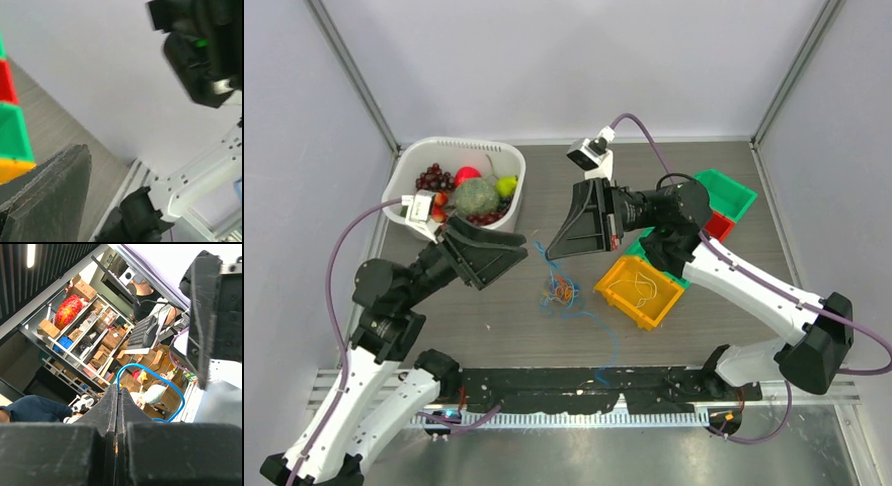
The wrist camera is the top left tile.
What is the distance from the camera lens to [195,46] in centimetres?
31.0

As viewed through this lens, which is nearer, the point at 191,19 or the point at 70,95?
the point at 191,19

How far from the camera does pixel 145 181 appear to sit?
0.912 metres

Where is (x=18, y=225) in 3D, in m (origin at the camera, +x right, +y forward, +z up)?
(-0.023, 0.088, -0.024)

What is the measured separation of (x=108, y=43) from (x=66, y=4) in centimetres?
13.3

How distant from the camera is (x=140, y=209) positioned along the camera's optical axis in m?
0.596

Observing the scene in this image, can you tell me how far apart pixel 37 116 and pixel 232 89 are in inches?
25.19

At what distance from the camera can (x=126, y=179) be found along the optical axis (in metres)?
0.871

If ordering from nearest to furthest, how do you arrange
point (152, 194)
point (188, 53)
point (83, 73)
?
point (188, 53)
point (152, 194)
point (83, 73)

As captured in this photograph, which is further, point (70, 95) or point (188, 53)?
point (70, 95)

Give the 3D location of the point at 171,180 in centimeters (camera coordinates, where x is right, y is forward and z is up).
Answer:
(8.2, 58.7, -9.6)

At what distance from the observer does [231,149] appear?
542 millimetres

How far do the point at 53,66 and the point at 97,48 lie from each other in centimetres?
12.3

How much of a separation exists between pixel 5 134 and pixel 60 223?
1.848ft

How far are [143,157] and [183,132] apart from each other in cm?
12.9

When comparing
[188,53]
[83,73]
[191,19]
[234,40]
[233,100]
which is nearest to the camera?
[234,40]

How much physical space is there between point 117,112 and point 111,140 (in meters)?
0.074

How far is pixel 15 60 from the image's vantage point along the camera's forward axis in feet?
3.084

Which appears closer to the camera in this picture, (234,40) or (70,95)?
(234,40)

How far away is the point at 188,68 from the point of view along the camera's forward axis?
13.08 inches

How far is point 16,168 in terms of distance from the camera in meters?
0.565

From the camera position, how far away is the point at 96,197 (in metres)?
0.763
